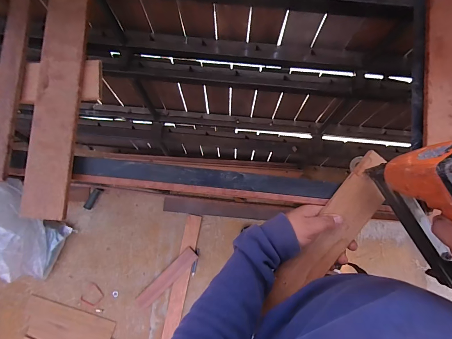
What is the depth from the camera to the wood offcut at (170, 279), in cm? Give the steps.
Edge pixels: (140, 305), (195, 250)
True span across the view ≈ 35.0 cm
Span in pixels = √((195 - 140)² + (305 - 250)²) = 78 px
Focal length ≈ 270 px
Depth = focal length · true span / span in pixels = 270 · 35.0 / 78 = 121.2 cm
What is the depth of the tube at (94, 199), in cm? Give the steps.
Edge pixels: (99, 188), (85, 209)
True span across the view ≈ 11.8 cm
Span in pixels = √((99 - 85)² + (209 - 188)²) = 25 px
Depth = focal length · true span / span in pixels = 270 · 11.8 / 25 = 127.4 cm
